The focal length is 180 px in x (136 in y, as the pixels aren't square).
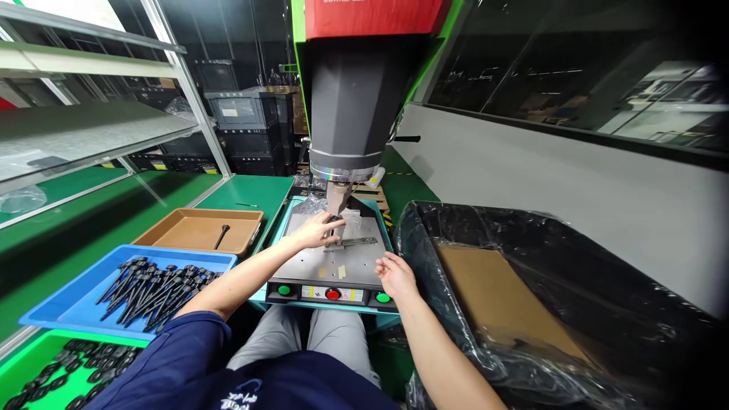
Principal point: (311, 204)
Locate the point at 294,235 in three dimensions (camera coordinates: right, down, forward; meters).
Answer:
(-0.039, 0.095, 0.415)

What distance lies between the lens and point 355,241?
2.072 feet

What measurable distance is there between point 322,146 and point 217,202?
78.9cm

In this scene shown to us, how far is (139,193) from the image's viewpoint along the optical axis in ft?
3.240

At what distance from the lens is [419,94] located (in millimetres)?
3007

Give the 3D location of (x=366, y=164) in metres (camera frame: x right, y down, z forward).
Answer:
(0.099, -0.097, 0.317)

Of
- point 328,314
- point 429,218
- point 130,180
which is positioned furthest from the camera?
point 130,180

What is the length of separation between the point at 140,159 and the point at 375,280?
7.126ft

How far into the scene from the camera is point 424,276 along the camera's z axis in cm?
51.8

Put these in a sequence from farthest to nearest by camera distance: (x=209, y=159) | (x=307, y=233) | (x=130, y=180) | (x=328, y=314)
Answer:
(x=209, y=159)
(x=130, y=180)
(x=328, y=314)
(x=307, y=233)

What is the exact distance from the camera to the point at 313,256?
1.954ft

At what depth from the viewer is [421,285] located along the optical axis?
522mm

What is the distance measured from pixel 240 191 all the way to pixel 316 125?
2.895 feet

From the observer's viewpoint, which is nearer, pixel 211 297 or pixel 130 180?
pixel 211 297

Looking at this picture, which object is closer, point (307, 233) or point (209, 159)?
point (307, 233)

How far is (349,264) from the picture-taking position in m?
0.572

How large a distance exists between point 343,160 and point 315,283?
0.468m

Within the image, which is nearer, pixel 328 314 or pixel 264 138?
pixel 328 314

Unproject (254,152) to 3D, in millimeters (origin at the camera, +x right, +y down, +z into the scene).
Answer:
(-468, -581, 1478)

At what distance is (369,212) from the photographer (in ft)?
2.607

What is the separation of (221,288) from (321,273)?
1.013 feet

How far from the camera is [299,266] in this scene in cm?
56.2

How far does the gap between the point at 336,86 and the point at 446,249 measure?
3.217ft
